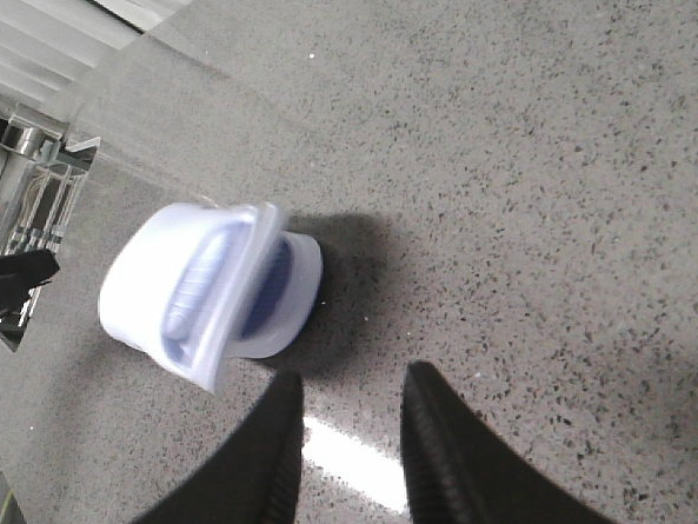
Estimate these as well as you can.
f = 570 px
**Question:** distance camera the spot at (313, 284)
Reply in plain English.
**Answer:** The camera is 329 mm from the spot at (313, 284).

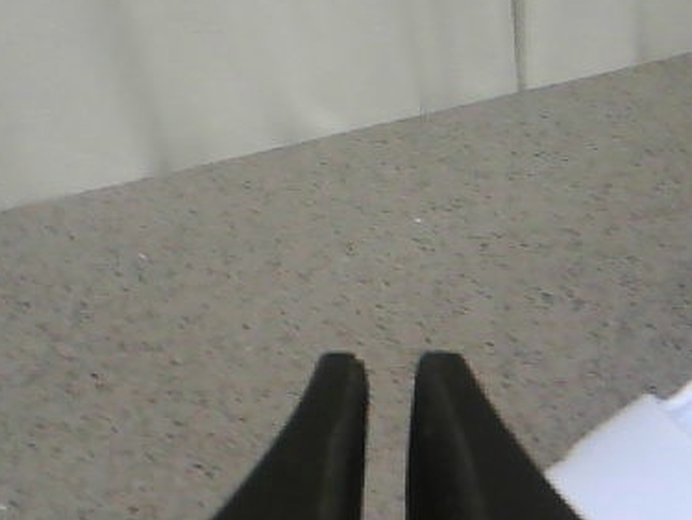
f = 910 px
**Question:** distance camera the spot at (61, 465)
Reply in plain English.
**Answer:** The camera is 412 mm from the spot at (61, 465).

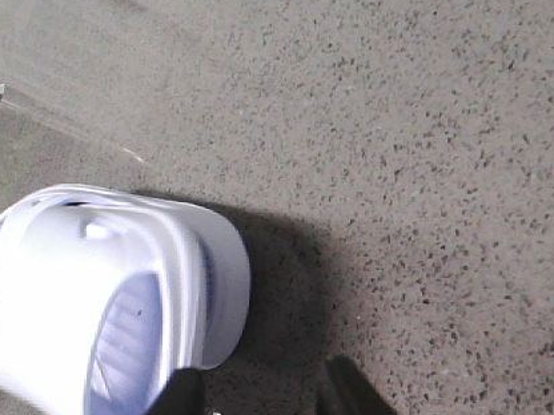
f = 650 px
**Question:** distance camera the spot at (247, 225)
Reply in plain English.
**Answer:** The camera is 343 mm from the spot at (247, 225).

